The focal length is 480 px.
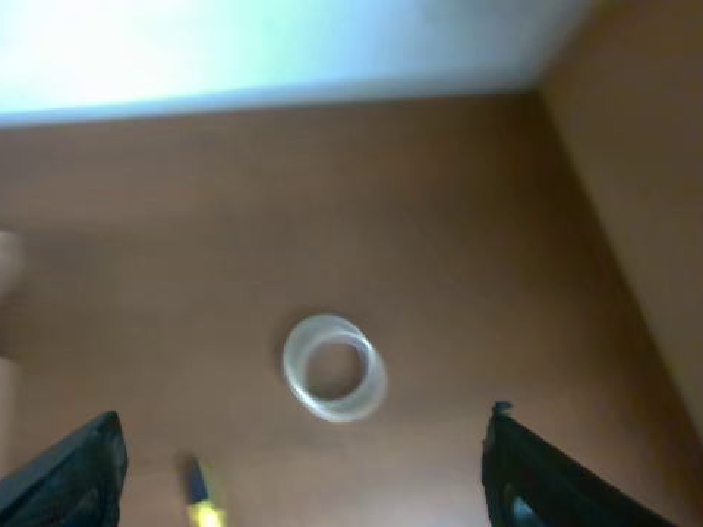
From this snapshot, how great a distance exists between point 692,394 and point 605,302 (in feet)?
0.428

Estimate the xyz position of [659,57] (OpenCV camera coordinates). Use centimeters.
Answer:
(32.4, -21.8, 53.3)

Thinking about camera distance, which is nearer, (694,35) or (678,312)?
(694,35)

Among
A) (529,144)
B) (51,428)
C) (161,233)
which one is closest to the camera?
(51,428)

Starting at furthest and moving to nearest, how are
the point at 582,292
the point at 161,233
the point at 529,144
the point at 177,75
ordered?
the point at 529,144 > the point at 582,292 > the point at 177,75 > the point at 161,233

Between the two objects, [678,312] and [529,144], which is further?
[529,144]

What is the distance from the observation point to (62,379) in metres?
0.421

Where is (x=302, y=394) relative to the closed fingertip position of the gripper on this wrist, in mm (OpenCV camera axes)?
(-40, 95, 375)

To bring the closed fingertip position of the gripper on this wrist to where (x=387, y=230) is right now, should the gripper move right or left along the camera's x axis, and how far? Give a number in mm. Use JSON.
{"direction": "right", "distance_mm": 50}

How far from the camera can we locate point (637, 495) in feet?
1.719

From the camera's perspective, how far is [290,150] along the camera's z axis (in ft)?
1.863

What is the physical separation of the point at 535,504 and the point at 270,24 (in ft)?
1.790

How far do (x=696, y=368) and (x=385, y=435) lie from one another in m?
0.360

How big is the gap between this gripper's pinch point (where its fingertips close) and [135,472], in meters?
0.399

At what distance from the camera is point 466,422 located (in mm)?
505

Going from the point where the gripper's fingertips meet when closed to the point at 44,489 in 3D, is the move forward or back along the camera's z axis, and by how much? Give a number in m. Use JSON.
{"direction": "back", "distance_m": 0.032}

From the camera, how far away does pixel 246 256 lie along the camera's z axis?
0.508 m

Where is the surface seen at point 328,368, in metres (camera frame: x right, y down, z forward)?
(-0.025, 0.107, 0.488)

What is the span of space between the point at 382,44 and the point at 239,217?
29.0 centimetres

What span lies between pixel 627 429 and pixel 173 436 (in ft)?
1.577

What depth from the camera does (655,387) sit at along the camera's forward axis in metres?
0.575

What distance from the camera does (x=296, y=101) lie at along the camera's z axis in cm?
59.6

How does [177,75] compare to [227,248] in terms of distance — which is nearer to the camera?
[227,248]

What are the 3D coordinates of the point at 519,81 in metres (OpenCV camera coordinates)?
(0.235, -0.259, 0.697)

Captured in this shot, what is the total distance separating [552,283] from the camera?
591mm

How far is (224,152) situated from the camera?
546 millimetres

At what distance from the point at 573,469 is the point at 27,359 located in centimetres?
48.9
